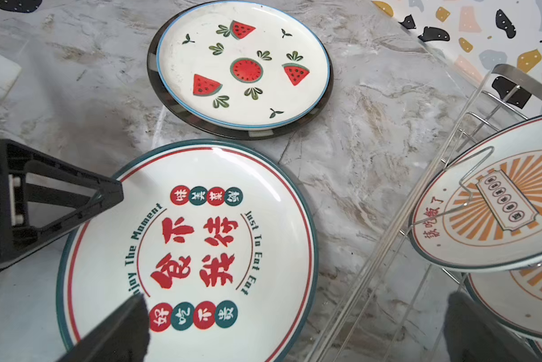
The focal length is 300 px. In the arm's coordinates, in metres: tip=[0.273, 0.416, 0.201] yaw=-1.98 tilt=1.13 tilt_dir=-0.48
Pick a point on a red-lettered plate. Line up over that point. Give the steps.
Red-lettered plate: at (201, 252)
Spot straight below the gripper: (257, 353)
Gap right in the picture ≈ -0.054 m
Gap up in the picture ≈ 0.069 m
Picture right, in the arm's axes = (cos(yaw), sin(yaw)) = (cos(-1.98), sin(-1.98)) = (-0.398, -0.917)
Picture up, in the arm's axes = (-sin(yaw), cos(yaw)) = (0.917, -0.398)
Move = gap right × picture right + gap up × picture up = -0.054 × (-0.398, -0.917) + 0.069 × (0.917, -0.398) = (0.085, 0.022) m
Target = tip + move = (0.273, 0.416) + (0.085, 0.022) = (0.358, 0.438) m
Length of the move = √(0.085² + 0.022²) = 0.088 m
Lined up before the move (within 0.02 m)? 0.088 ≥ 0.02, so no
